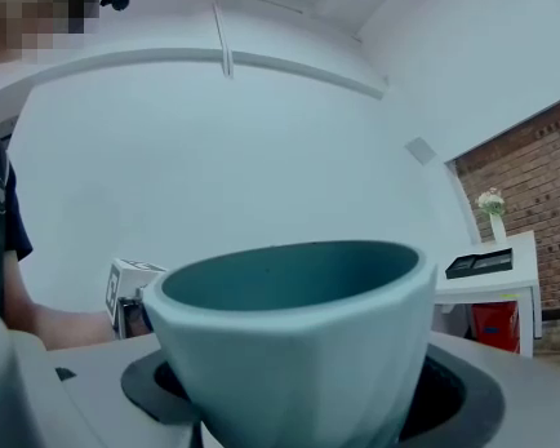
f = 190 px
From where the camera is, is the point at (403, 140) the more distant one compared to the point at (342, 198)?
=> Yes
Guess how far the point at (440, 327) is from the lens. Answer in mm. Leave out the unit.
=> 926
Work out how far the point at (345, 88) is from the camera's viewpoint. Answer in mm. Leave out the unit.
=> 1144
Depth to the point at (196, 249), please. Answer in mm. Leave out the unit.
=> 591
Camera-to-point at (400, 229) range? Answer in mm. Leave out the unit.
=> 957
